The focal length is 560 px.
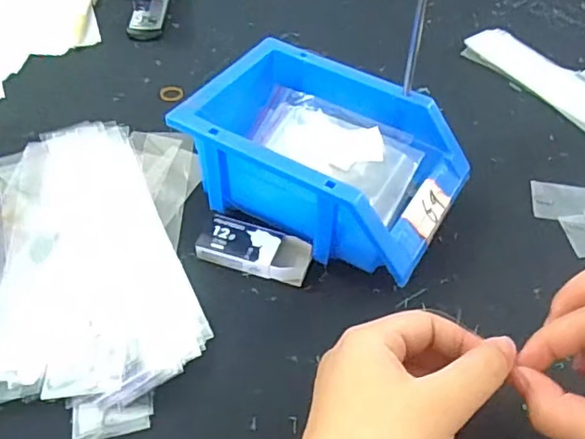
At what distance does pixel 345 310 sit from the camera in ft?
1.21

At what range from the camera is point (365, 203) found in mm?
334

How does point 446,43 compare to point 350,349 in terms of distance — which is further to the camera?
point 446,43

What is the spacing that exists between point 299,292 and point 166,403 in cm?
10.9

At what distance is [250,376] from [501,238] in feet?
0.70

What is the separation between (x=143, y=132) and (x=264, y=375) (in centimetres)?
23.1

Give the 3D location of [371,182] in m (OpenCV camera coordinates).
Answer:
(0.056, -0.026, 0.394)

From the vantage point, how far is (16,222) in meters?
0.40

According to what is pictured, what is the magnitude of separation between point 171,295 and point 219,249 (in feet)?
0.15

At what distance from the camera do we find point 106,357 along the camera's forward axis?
31.7cm

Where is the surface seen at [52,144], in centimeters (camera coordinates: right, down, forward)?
(-18.9, -5.9, 45.7)

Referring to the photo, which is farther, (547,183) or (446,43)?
(446,43)

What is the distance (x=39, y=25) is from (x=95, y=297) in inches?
13.84

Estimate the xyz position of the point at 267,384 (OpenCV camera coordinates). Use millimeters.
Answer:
(-15, 98, 334)

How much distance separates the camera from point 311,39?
587 millimetres

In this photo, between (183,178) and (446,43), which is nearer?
(183,178)

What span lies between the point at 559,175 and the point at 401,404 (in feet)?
1.02

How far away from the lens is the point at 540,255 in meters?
0.41

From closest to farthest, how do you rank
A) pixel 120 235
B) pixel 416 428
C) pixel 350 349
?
pixel 416 428 → pixel 350 349 → pixel 120 235

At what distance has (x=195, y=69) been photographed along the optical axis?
21.28 inches

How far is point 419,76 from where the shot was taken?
0.55 metres

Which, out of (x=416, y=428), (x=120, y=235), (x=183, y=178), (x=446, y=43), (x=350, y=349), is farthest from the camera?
(x=446, y=43)

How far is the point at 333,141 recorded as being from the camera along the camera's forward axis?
0.41 metres
